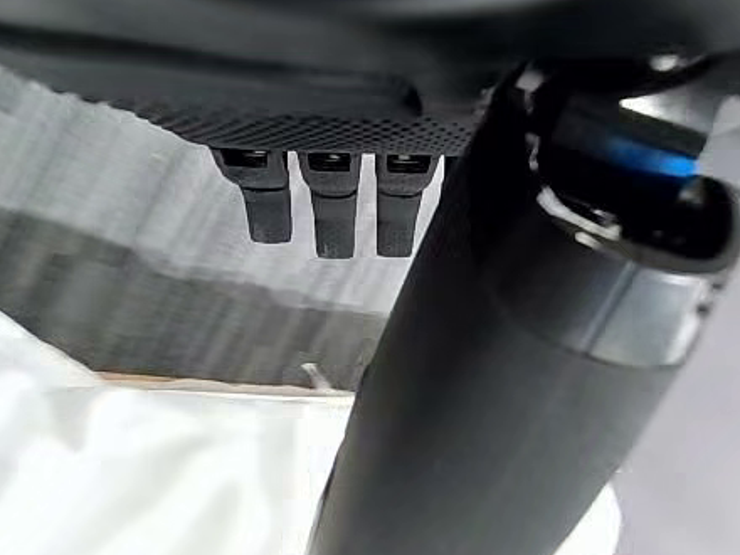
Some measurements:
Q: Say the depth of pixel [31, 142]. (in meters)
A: 0.633
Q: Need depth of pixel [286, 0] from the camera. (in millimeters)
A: 46
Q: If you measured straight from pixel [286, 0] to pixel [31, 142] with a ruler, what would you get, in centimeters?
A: 72.6
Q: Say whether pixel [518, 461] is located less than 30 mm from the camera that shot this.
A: no
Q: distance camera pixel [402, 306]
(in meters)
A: 0.073
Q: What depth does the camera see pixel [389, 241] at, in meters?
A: 0.181
